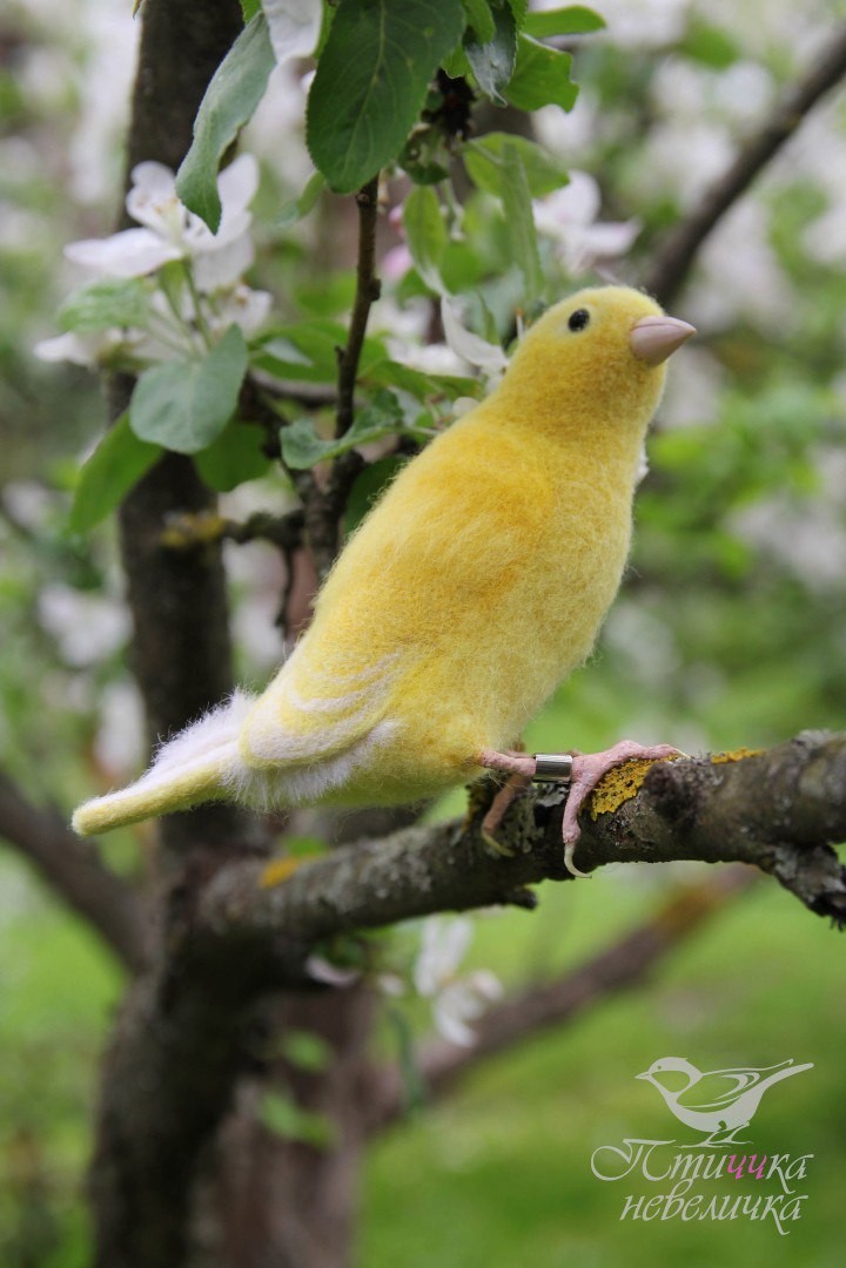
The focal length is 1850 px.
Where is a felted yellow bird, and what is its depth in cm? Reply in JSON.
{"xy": [454, 597], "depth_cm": 31.7}
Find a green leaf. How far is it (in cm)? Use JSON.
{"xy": [225, 116], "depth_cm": 30.1}
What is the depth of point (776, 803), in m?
0.28
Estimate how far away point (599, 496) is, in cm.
33.2
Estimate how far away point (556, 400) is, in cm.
33.7
